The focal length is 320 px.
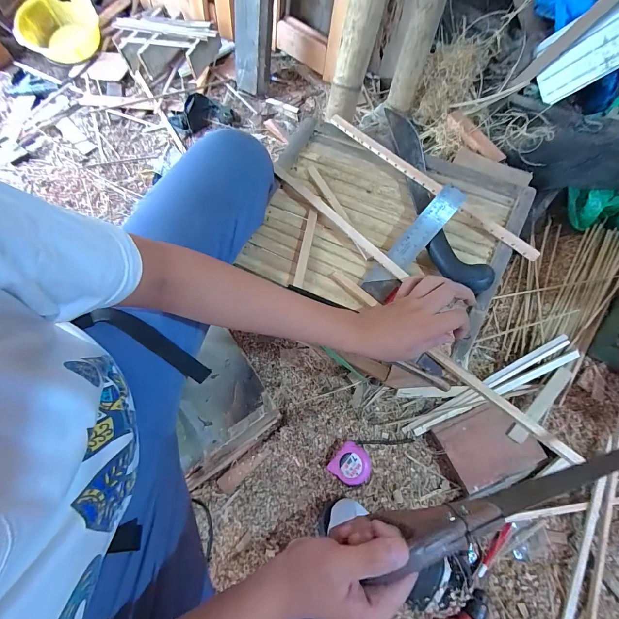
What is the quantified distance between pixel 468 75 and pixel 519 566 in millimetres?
1203

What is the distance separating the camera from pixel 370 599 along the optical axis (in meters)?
0.26

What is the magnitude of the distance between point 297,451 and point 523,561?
1.608ft

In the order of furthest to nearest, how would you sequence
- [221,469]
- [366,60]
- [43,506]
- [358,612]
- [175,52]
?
[175,52] > [366,60] > [221,469] > [358,612] > [43,506]

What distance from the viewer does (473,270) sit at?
442 mm

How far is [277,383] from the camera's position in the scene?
0.79 metres

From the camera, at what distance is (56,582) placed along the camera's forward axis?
0.20 m

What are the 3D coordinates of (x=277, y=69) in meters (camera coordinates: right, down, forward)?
(-0.121, -0.918, 1.223)

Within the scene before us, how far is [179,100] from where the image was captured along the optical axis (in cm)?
113.9

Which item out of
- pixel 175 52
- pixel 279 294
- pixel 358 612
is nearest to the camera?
pixel 358 612

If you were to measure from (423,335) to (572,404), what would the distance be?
0.59m

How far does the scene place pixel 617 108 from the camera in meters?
0.80

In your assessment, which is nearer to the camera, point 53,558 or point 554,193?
point 53,558

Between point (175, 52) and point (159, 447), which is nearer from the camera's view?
point (159, 447)

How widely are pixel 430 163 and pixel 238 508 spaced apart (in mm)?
767

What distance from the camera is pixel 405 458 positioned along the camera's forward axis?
28.21 inches

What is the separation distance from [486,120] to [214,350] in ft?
3.18

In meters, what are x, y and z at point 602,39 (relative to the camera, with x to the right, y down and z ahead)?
(0.712, -0.658, 0.779)

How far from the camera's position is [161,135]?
1090 mm

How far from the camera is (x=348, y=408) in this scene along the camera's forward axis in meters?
0.76

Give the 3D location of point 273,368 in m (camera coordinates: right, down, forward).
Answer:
(-0.091, 0.150, 0.807)

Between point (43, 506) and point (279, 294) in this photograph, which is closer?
point (43, 506)

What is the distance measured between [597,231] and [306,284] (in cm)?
82.4
